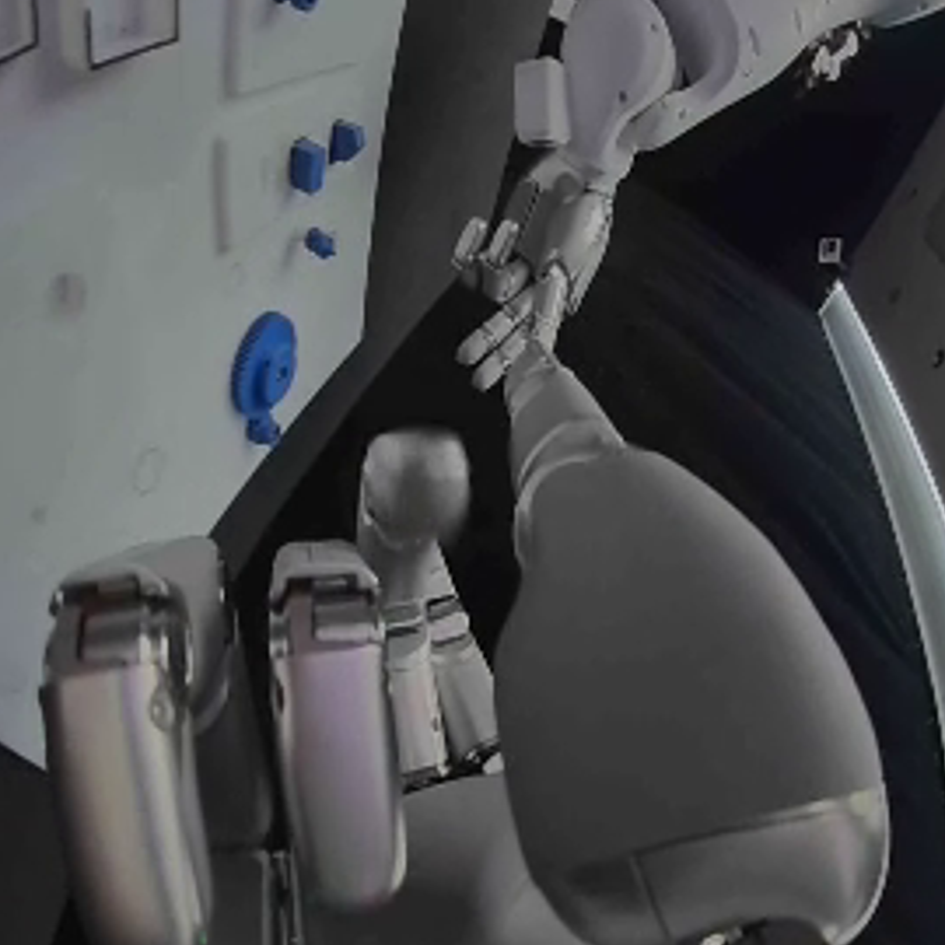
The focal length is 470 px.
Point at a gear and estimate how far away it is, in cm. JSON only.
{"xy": [260, 376], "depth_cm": 29.1}
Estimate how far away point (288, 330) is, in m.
0.30
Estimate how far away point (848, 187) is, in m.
2.26
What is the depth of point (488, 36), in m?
0.42
